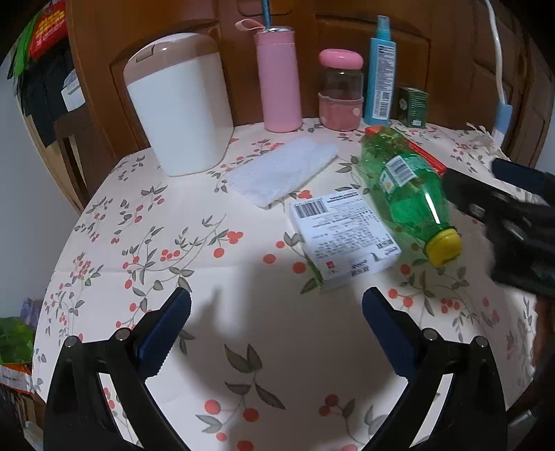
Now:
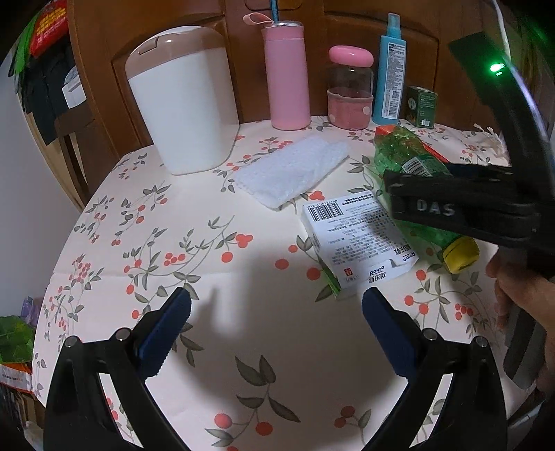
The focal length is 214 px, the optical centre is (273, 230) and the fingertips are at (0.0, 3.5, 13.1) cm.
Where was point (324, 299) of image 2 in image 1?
[309, 291]
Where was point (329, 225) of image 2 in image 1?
[313, 222]
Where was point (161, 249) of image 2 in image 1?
[157, 247]
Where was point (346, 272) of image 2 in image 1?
[327, 265]
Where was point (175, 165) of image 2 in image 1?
[171, 167]
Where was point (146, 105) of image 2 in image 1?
[144, 110]
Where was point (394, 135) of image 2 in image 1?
[381, 134]
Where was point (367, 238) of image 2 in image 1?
[350, 234]
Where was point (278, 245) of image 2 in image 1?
[266, 241]
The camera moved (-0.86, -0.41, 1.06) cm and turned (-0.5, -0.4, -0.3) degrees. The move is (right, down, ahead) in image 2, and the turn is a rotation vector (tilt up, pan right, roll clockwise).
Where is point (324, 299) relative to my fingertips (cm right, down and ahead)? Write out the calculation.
Same point in image 1: (309, 291)
Lens distortion: too large to triangulate
Depth ≈ 14.0 cm
Right of the camera ≈ 3.5 cm
Down from the camera ≈ 4.8 cm
Offset = (right, down, depth) - fingertips = (3.5, 4.8, 14.0) - (0.0, 3.5, 13.1) = (3.5, 1.3, 0.9) cm
Would the fingertips close on that exact spot? maybe
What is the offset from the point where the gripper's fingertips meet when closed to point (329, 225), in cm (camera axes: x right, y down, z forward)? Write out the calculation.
Same point in image 1: (313, 222)
Lens distortion: too large to triangulate
Depth ≈ 15.5 cm
Right of the camera = (x - centre x) * depth / focal length = (329 - 273) * 15.5 / 214 = 4.1 cm
Down from the camera = (y - centre y) * depth / focal length = (225 - 230) * 15.5 / 214 = -0.4 cm
Offset = (right, down, depth) - fingertips = (4.1, -0.4, 15.5) - (0.0, 3.5, 13.1) = (4.1, -3.9, 2.4) cm
Would the fingertips close on that exact spot? no
